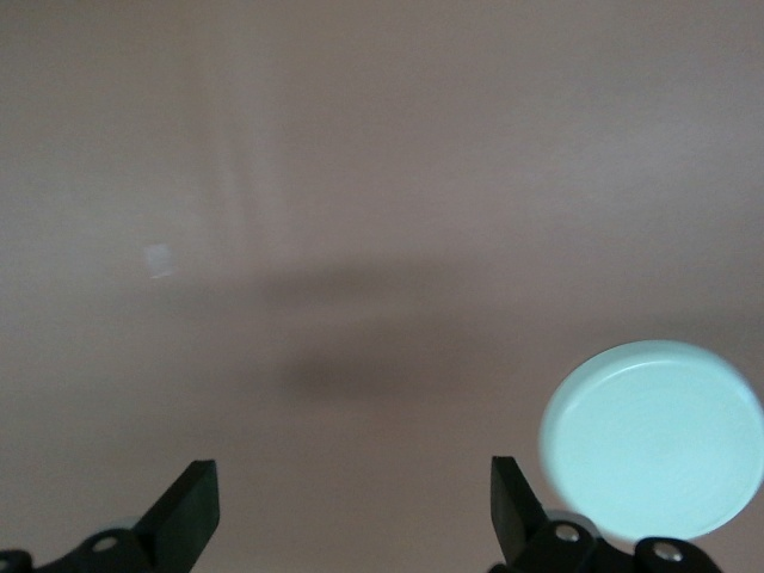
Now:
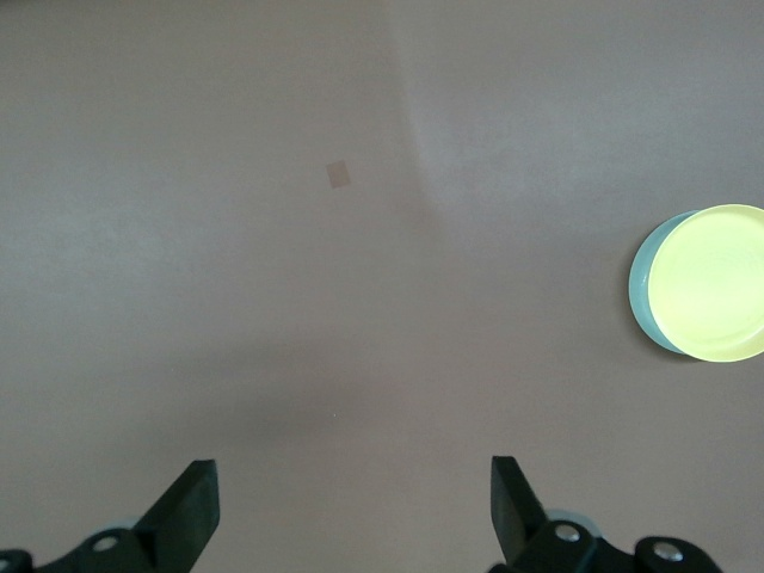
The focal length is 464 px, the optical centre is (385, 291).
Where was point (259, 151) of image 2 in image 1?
[64, 228]
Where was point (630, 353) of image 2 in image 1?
hidden
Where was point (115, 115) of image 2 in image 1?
out of view
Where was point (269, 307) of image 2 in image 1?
[84, 419]
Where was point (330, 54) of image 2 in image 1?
[143, 106]
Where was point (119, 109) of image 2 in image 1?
out of view
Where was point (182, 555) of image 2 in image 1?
on the gripper
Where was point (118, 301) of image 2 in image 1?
out of view
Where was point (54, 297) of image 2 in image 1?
out of view
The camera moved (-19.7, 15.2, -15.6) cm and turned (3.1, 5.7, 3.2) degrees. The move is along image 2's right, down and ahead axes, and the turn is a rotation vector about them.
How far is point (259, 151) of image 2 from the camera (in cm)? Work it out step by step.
In image 1: (64, 228)
Lens distortion: small
With the camera's turn undone = (64, 228) rotated by (-3.1, -5.7, -3.2) degrees = (-10, 270)
Disparity in x = -10 − 259 = -269 px
Pixels from centre = -10 − 385 = -395 px
Depth = (focal length × move right − pixels from centre × move ahead) / disparity = (464 × (-19.7) − (-395) × (-15.6)) / (-269) = (-9140.8 − 6162) / (-269) = -15302.8 / (-269) = 56.9 cm
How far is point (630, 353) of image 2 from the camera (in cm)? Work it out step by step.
In image 1: hidden, so can't triangulate
Depth ≈ 57.9 cm
